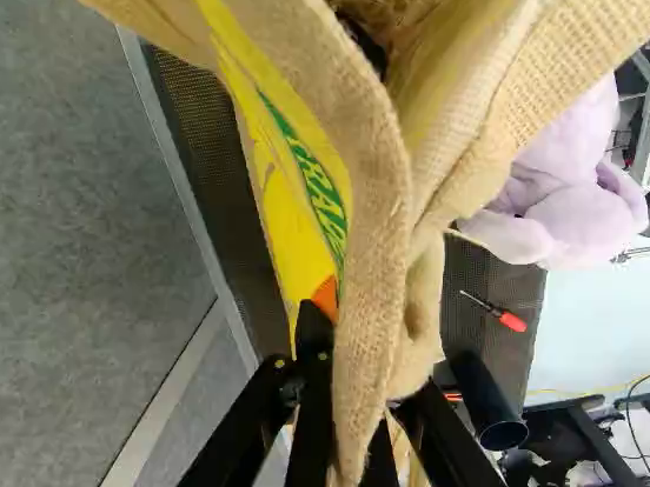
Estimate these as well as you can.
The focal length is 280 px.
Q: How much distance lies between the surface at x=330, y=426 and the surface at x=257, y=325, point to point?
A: around 54.9 centimeters
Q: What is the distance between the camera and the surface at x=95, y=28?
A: around 34.2 centimeters
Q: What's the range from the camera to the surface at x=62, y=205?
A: around 28.2 centimeters
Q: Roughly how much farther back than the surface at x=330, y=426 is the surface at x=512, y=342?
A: around 51.1 centimeters
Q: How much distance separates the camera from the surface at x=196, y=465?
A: around 8.9 centimeters
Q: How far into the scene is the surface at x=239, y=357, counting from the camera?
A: around 59.8 centimeters
